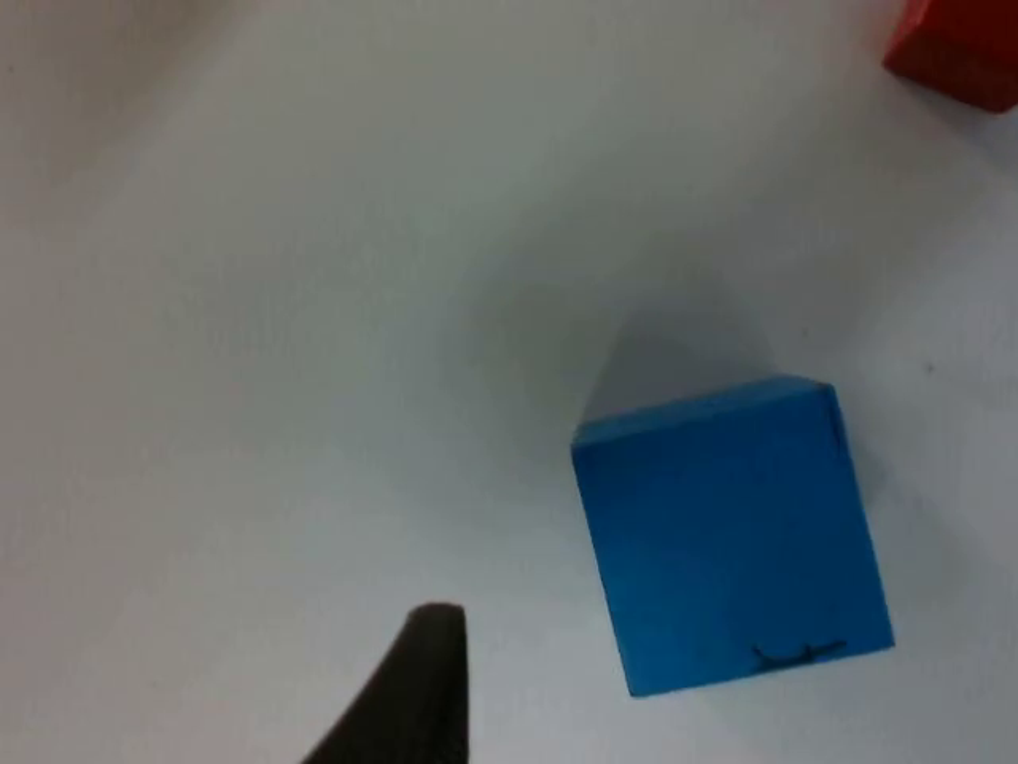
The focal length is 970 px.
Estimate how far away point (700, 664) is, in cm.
18.1
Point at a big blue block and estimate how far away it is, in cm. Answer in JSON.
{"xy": [730, 534], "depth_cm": 17.9}
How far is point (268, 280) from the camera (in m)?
0.23
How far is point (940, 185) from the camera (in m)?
0.22
